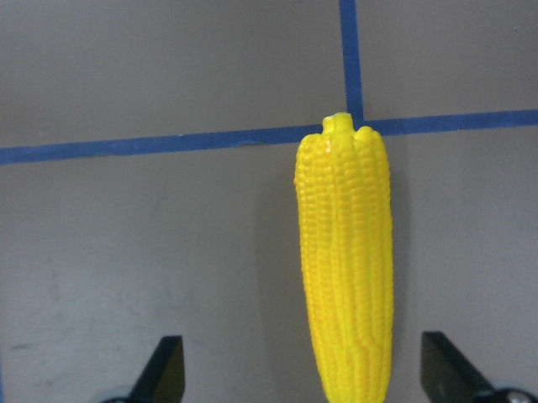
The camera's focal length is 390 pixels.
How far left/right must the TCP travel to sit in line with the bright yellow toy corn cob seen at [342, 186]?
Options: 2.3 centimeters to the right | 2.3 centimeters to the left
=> 2.3 centimeters to the right
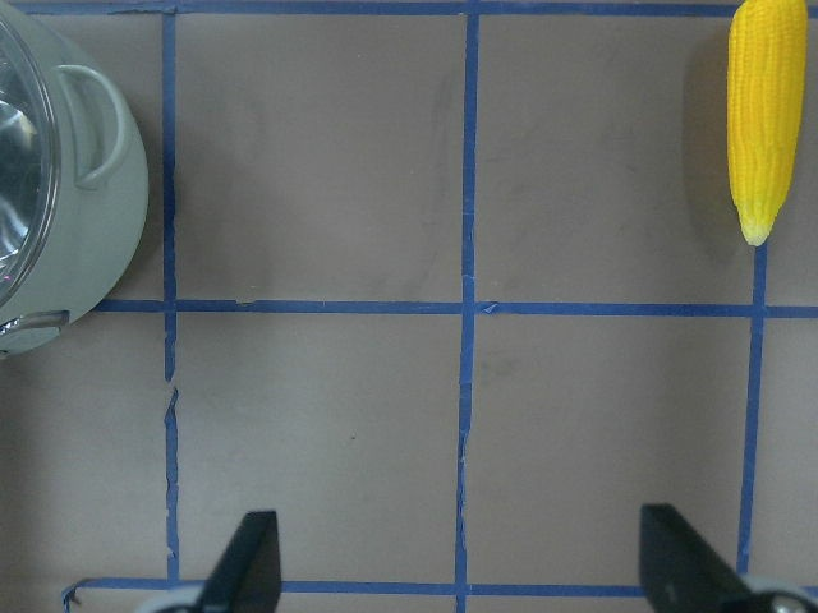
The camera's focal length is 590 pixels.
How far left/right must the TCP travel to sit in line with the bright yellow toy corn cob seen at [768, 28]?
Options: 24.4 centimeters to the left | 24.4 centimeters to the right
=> 24.4 centimeters to the right
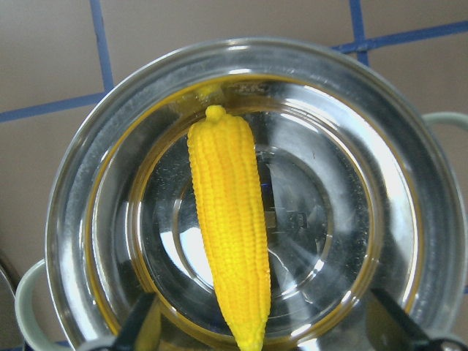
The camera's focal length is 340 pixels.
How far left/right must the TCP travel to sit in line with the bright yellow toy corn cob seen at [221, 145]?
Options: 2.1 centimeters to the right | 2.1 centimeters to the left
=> 2.1 centimeters to the left
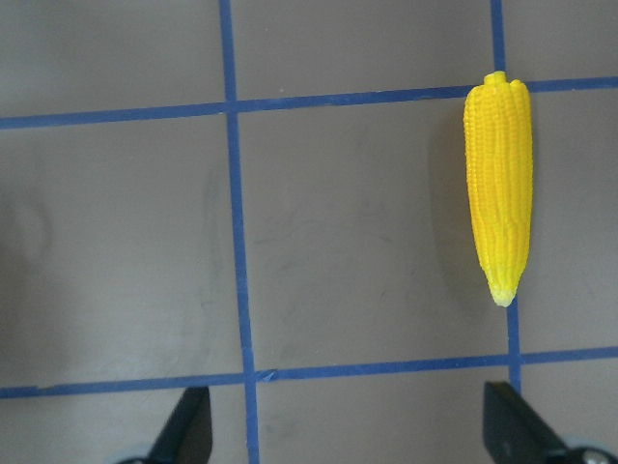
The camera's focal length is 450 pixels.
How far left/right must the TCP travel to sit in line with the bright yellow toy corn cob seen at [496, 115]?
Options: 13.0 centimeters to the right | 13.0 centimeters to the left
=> 13.0 centimeters to the right
